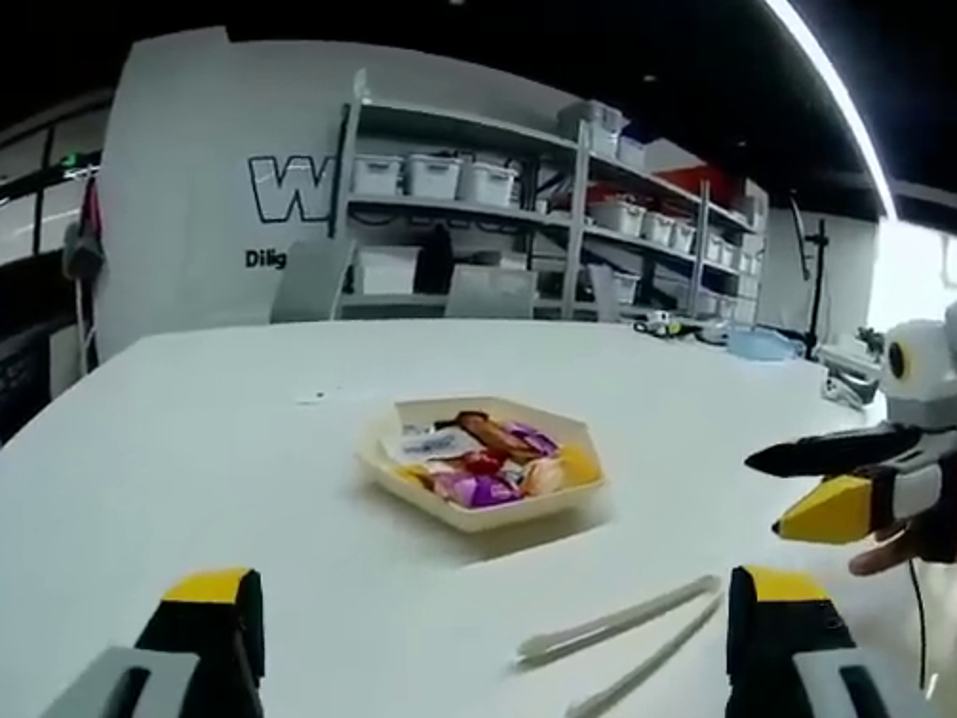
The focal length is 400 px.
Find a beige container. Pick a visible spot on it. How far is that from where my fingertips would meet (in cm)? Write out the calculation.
Where the fingertips would meet: at (484, 552), depth ≈ 12.4 cm
Beige container: at (566, 431), depth ≈ 39.4 cm
Forward = object depth - fingertip depth = 39.4 - 12.4 = 27.0 cm
Right of the fingertips ≈ 7.6 cm
Down from the fingertips ≈ -1.7 cm
Distance = √(forward² + right² + down²) = √(27.0² + 7.6² + (-1.7)²) = 28.1 cm
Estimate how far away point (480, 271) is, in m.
2.097
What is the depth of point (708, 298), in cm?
349.7
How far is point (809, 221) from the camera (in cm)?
359.2
